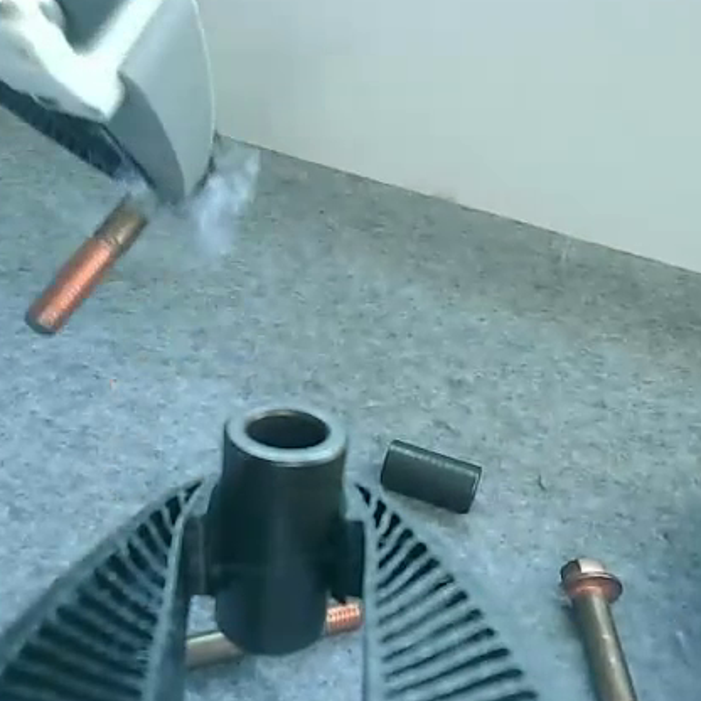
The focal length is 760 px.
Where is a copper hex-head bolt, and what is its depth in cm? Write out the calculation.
Position in the image: (90, 263)
Endpoints: (35, 329), (135, 210)
Apparent span = √((135 − 35)² + (329 − 210)²) = 155 px
Physical span ≈ 4.0 cm
Depth = focal length × physical span ÷ apparent span = 760 × 4.0 ÷ 155 = 19.6 cm
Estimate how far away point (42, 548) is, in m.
0.25
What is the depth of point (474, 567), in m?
0.26
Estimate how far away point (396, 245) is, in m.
0.44
